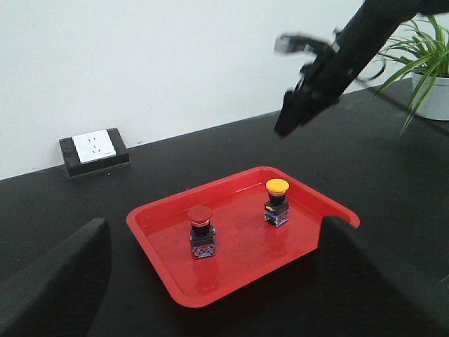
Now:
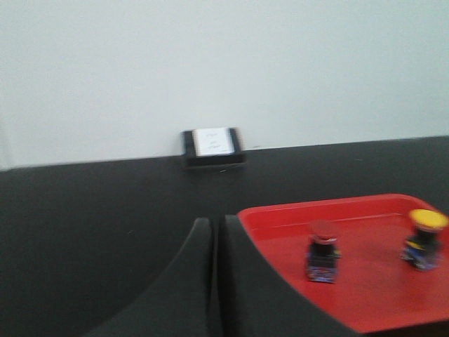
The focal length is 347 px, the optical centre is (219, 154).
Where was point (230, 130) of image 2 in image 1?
[109, 131]
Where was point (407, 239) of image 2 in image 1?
[265, 204]
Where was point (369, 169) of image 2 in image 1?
[238, 147]
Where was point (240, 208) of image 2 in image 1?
[128, 209]
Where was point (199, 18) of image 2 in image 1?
[53, 25]
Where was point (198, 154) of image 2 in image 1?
[80, 162]
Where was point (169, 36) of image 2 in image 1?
[23, 46]
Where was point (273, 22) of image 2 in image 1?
[132, 23]
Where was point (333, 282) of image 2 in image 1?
[214, 254]
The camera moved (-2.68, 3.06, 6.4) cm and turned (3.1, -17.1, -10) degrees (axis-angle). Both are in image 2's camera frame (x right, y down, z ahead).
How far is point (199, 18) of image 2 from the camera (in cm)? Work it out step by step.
Same point in image 1: (53, 25)
Lens distortion: small
Without the rotation = (53, 25) rotated by (-3.1, 17.1, 10) degrees = (189, 40)
Disparity in y = 40 − 18 = 22 px
Pixels from centre = 40 − 154 = -114 px
Depth = (focal length × move down − pixels from centre × move ahead) / disparity = (347 × 3.06 − (-114) × 6.4) / 22 = (1061.82 − (-729.6)) / 22 = 1791.42 / 22 = 81.4 cm
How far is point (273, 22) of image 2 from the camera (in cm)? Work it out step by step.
Same point in image 1: (132, 23)
Lens distortion: small
Without the rotation = (132, 23) rotated by (-3.1, 17.1, 10) degrees = (259, 43)
Disparity in y = 43 − 22 = 21 px
Pixels from centre = 43 − 154 = -111 px
Depth = (focal length × move down − pixels from centre × move ahead) / disparity = (347 × 3.06 − (-111) × 6.4) / 21 = (1061.82 − (-710.4)) / 21 = 1772.22 / 21 = 84.4 cm
